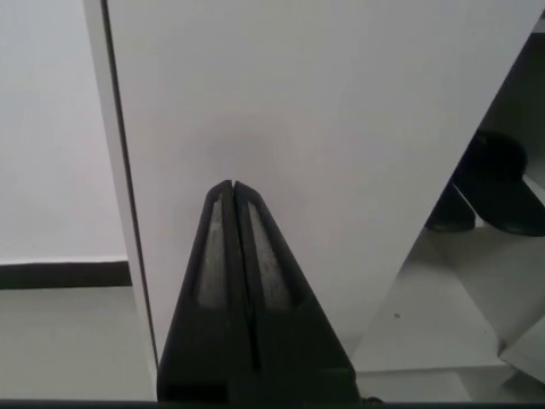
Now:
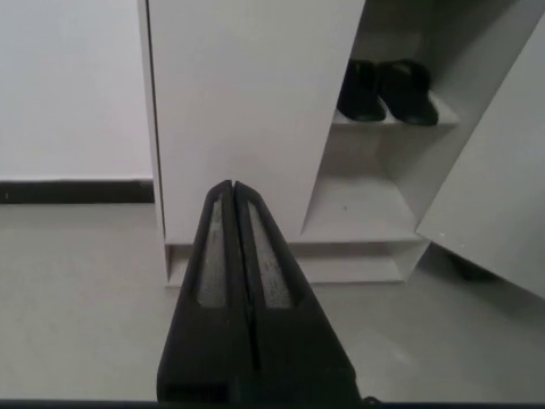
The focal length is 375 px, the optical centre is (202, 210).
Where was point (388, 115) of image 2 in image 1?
[476, 219]
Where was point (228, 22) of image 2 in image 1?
[252, 127]
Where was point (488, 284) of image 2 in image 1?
out of view
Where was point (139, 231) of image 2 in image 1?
[127, 330]
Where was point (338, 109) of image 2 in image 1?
hidden
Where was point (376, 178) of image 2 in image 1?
[432, 266]
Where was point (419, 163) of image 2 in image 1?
[501, 261]
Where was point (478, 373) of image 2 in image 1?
out of view
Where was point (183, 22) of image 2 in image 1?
[173, 130]
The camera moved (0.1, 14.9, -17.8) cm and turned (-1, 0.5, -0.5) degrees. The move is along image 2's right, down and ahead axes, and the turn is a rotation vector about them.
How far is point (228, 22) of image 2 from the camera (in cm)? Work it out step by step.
Match in image 1: (252, 127)
Lens distortion: small
Without the rotation = (252, 127) rotated by (1, -0.5, 0.5) degrees = (250, 121)
Disparity in y = 121 - 22 = 99 px
Pixels from centre = 121 - 210 = -89 px
Depth = (focal length × move down - pixels from centre × move ahead) / disparity = (375 × 14.9 - (-89) × (-17.8)) / 99 = (5587.5 - 1584.2) / 99 = 4003.3 / 99 = 40.4 cm
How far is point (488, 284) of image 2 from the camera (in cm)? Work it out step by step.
Match in image 1: out of view, so can't triangulate
Depth by eye ≈ 77.1 cm
